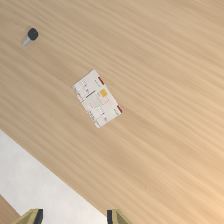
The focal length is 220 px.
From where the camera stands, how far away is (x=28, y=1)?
39.0 cm

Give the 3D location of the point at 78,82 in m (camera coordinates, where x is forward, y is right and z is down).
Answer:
(0.383, -0.059, -0.051)

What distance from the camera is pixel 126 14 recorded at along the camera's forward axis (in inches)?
13.51

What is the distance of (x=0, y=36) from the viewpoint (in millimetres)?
420

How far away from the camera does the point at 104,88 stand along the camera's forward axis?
37.0cm

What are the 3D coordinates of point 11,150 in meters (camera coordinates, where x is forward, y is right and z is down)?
(0.454, -0.208, 0.079)

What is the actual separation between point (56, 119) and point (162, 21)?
0.241m

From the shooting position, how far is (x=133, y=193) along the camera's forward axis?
0.382 metres

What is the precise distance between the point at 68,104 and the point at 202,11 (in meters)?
0.249

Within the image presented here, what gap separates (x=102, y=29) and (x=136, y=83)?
0.103m

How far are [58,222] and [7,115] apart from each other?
23.6 cm

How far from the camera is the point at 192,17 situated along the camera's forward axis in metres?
0.317

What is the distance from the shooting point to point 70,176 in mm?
416

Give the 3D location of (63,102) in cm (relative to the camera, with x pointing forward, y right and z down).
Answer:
(39.8, -8.8, -1.8)

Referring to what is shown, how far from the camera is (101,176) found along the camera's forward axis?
0.396 m

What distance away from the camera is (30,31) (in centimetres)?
39.4

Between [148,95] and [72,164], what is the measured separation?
18.9 cm

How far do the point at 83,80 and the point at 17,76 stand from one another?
139 mm
